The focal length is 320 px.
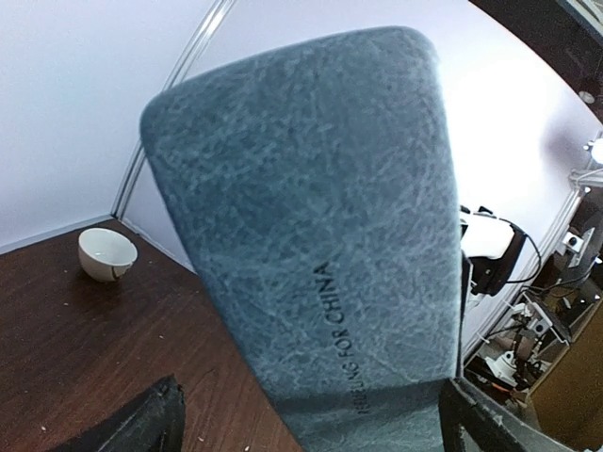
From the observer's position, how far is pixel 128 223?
0.763m

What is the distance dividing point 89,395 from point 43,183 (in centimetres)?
40.2

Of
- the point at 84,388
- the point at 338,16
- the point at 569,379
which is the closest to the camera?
the point at 84,388

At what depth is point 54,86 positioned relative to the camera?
14.17 inches

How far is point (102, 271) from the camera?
467 mm

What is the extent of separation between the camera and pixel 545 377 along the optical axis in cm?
219.8

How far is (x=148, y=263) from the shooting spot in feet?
2.111

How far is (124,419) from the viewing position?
61 mm

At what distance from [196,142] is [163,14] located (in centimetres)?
67.6

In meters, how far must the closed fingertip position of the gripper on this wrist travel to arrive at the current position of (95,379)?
0.400

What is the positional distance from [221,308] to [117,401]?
395 millimetres

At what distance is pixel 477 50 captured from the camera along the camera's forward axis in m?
0.598

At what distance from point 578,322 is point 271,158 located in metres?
3.667

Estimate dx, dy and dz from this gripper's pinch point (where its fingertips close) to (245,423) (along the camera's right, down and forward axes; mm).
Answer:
(-99, 233, 326)

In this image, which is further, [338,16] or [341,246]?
[338,16]

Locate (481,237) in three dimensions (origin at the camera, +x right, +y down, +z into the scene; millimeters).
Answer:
(218, 3, 362)

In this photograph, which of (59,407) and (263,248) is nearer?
(263,248)

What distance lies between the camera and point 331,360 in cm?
8.0

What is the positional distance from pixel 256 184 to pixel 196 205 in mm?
14

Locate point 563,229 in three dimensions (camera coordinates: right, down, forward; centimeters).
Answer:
(67.4, -1.6, 65.7)

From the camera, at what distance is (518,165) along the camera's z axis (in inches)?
25.41

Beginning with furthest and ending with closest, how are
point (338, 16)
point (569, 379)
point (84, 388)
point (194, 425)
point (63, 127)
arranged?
point (569, 379)
point (338, 16)
point (63, 127)
point (194, 425)
point (84, 388)

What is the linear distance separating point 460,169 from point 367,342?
702mm

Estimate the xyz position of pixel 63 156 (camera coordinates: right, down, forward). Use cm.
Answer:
(-47.2, -15.1, 47.1)

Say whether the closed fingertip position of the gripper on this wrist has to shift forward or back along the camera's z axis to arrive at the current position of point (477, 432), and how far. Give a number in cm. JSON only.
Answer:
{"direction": "back", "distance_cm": 2.5}

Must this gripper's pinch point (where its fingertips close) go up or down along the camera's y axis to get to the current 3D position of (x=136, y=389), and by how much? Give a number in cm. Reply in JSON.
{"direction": "down", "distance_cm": 16.1}

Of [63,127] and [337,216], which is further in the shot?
[63,127]
